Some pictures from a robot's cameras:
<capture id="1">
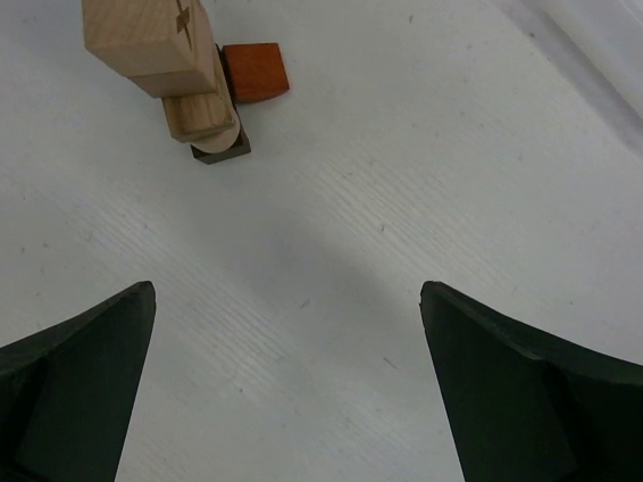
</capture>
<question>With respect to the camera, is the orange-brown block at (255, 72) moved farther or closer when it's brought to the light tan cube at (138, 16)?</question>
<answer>closer</answer>
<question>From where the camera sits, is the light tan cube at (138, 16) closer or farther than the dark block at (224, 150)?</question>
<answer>closer</answer>
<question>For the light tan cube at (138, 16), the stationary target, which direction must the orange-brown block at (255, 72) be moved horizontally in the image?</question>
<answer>left</answer>
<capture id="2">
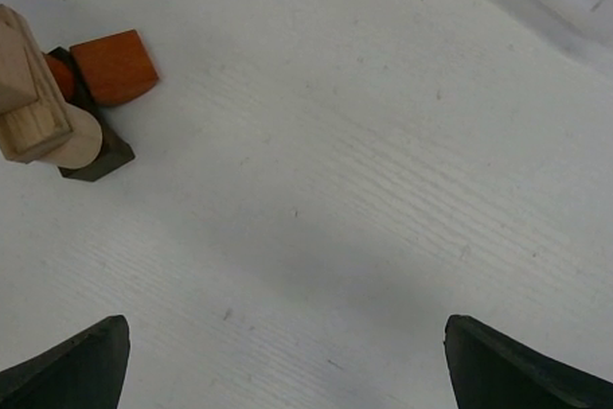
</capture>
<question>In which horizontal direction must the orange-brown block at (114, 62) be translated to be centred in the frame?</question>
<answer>right</answer>
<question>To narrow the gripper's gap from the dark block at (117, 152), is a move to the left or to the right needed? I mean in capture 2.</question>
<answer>left</answer>
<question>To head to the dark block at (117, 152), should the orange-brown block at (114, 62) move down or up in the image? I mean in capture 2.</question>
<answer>down</answer>
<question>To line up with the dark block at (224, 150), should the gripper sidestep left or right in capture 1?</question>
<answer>left</answer>
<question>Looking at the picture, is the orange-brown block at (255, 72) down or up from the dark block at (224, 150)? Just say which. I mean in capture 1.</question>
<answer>up</answer>
